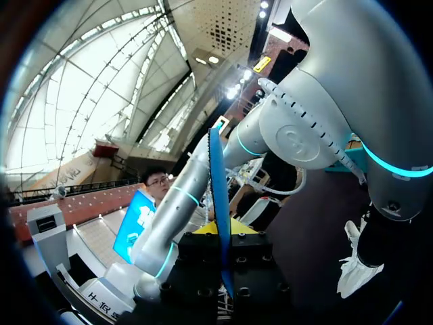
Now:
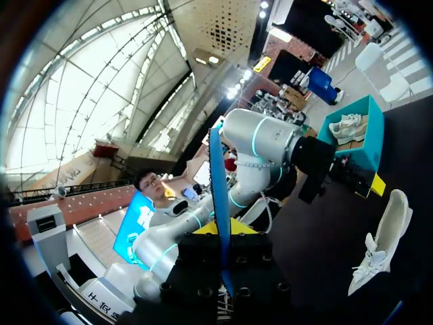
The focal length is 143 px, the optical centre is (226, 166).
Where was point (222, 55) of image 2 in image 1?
[222, 55]
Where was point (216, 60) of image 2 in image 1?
[216, 60]
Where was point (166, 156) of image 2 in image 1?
[166, 156]
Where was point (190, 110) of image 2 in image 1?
[190, 110]
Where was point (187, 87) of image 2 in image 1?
[187, 87]
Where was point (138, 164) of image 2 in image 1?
[138, 164]
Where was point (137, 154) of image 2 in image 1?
[137, 154]
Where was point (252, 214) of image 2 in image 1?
[252, 214]
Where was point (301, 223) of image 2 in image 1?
[301, 222]
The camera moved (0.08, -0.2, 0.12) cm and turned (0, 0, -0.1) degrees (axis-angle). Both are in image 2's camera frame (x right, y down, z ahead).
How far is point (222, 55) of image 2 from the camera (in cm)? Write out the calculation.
In image 1: (222, 55)
Lens distortion: too large to triangulate
Depth by eye: about 502.0 cm
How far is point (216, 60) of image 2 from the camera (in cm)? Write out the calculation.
In image 1: (216, 60)
Lens distortion: too large to triangulate
Depth by eye: about 509.5 cm
